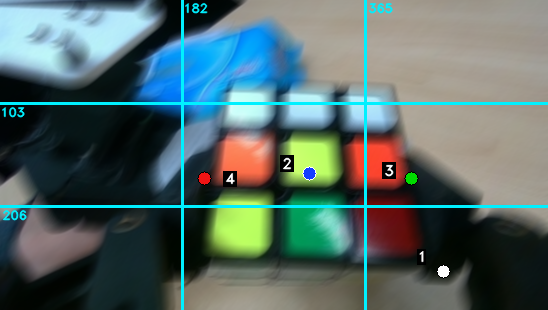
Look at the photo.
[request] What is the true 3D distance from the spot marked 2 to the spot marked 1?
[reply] 1.7 inches
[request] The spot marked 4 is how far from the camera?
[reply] 3.1 inches
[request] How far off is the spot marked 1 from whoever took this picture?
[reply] 2.8 inches
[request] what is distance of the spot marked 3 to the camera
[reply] 3.2 inches
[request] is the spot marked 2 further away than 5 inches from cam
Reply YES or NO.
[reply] NO
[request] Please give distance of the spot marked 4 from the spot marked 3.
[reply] 2.3 inches
